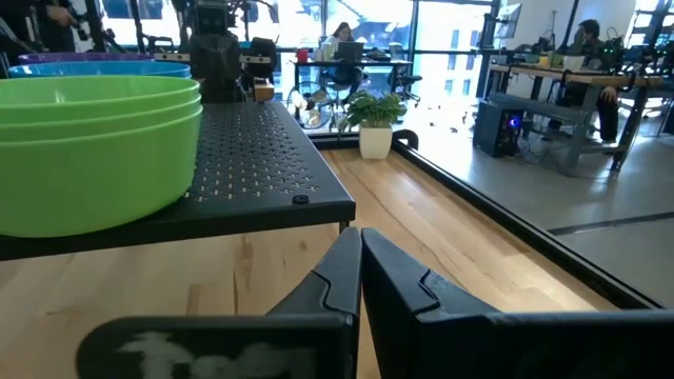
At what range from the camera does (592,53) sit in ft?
9.55

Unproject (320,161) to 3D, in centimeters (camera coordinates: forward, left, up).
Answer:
(24.5, 1.1, 1.9)

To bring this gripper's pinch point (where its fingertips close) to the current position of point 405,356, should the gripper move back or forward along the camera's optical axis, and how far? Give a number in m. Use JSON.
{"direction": "back", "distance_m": 0.045}

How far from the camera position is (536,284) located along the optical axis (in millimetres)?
360

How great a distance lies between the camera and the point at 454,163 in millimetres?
3308

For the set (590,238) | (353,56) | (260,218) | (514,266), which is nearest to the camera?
(260,218)

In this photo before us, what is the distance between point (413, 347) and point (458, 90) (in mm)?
5295

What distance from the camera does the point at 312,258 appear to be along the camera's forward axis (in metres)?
0.40

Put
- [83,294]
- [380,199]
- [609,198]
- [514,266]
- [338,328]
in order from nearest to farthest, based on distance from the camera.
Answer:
[338,328] → [83,294] → [514,266] → [380,199] → [609,198]

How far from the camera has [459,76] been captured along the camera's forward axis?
4803mm

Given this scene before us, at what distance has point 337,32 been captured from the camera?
4231mm

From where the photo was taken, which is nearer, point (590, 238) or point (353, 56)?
point (590, 238)

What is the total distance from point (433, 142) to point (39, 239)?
3990 millimetres

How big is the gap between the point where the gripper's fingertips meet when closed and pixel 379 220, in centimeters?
37.7

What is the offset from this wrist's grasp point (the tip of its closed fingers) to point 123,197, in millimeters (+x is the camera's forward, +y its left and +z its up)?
(37, 102, 15)

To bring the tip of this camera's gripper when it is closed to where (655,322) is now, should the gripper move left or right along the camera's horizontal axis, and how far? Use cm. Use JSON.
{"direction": "right", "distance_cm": 2.3}

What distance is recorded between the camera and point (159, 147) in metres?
0.15

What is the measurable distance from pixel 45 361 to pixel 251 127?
24.8cm

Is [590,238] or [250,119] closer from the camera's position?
[250,119]

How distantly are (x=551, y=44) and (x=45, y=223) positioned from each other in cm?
441.9

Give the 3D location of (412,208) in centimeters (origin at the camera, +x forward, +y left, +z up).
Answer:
(51.9, -11.4, -3.1)

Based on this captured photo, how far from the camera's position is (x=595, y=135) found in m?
3.24

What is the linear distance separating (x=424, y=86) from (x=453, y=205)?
183.72 inches

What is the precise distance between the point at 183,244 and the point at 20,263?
0.17 m

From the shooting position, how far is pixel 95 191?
0.14 meters

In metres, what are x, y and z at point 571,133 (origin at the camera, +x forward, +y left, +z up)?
(3.273, -2.255, 0.530)

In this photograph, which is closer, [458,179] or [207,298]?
[207,298]
